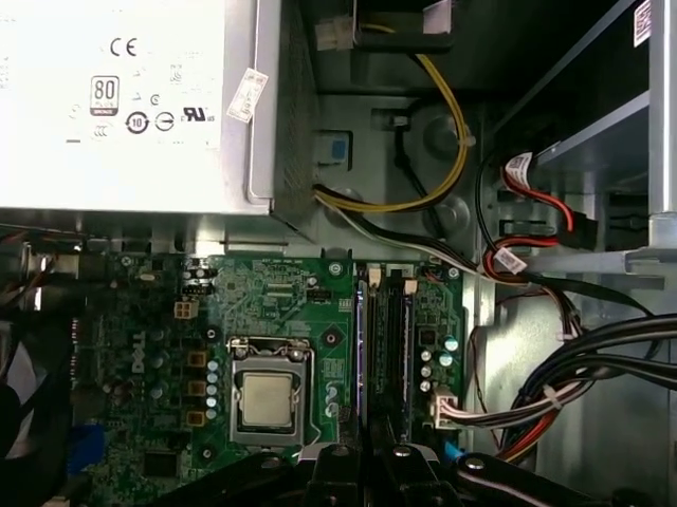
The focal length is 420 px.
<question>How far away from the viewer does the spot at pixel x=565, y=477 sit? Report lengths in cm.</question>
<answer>From where the picture was taken, the spot at pixel x=565, y=477 is about 27.1 centimeters away.</answer>
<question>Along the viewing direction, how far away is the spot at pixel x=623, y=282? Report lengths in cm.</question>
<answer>In this image, the depth of the spot at pixel x=623, y=282 is roughly 20.5 centimeters.</answer>
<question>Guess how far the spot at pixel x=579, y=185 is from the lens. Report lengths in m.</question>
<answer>The depth of the spot at pixel x=579, y=185 is 0.237 meters.</answer>
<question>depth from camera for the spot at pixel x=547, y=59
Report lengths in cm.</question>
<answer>The spot at pixel x=547, y=59 sits 20.0 centimeters from the camera.</answer>
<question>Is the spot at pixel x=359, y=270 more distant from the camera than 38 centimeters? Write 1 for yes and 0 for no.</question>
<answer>0</answer>
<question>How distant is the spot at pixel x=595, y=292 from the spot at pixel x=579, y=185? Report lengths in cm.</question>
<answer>In the real scene, the spot at pixel x=579, y=185 and the spot at pixel x=595, y=292 are separated by 7.6 centimeters, point to point.</answer>
